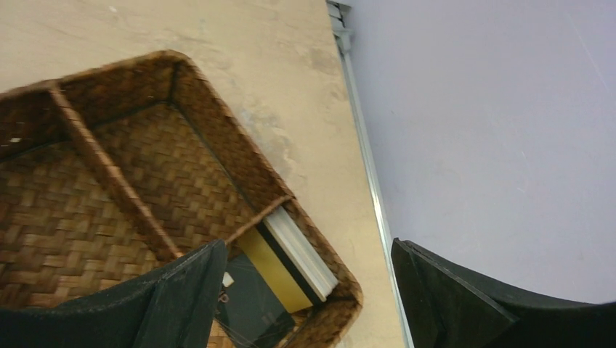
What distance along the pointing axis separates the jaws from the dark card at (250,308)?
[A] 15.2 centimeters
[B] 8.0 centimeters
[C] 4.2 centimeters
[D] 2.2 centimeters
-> [C] 4.2 centimeters
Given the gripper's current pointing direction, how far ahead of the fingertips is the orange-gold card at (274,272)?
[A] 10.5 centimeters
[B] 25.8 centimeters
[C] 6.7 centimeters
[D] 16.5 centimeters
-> [C] 6.7 centimeters
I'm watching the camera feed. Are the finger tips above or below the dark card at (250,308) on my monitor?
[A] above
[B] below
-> [A] above
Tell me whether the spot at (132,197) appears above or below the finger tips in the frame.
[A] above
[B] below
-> [A] above
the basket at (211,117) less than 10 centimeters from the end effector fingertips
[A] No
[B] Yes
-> [A] No
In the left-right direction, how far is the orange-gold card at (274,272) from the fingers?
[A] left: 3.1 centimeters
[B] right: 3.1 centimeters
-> [A] left: 3.1 centimeters
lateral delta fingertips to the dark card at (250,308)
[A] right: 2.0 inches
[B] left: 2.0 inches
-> [B] left: 2.0 inches
